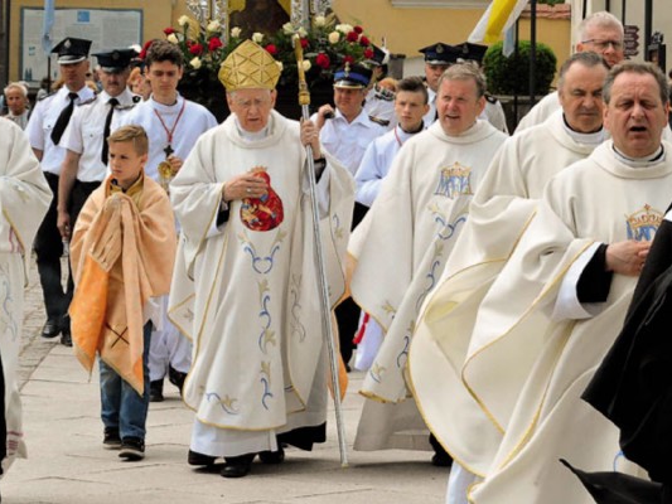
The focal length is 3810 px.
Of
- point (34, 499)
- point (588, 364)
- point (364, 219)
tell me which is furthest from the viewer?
point (364, 219)

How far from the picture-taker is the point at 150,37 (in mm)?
71513

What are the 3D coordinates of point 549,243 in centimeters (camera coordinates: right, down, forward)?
(71, -3, 1269)

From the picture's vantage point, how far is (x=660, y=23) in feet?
149

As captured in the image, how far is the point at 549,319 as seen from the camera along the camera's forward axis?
12.9 m

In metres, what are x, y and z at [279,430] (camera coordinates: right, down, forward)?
(-0.27, 0.86, 18.48)

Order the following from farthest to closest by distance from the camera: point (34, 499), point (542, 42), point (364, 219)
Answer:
point (542, 42) > point (364, 219) > point (34, 499)

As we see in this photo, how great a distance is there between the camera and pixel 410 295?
18847 millimetres

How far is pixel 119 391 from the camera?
1896cm

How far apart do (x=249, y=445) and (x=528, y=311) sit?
5.40 metres

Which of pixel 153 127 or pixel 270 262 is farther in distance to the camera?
pixel 153 127

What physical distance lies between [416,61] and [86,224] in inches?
1979

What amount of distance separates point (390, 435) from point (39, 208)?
103 inches

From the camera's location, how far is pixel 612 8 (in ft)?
157

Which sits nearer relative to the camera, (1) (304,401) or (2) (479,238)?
(2) (479,238)

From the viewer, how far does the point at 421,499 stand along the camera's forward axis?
16.8m

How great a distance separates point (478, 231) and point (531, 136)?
691mm

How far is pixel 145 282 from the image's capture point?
18633 millimetres

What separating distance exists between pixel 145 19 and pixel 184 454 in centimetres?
5382

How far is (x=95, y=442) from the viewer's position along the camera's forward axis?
19650 mm

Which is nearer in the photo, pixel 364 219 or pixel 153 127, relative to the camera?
pixel 364 219

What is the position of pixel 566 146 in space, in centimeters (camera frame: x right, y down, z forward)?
(87, -40, 1437)

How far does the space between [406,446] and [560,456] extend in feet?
21.1
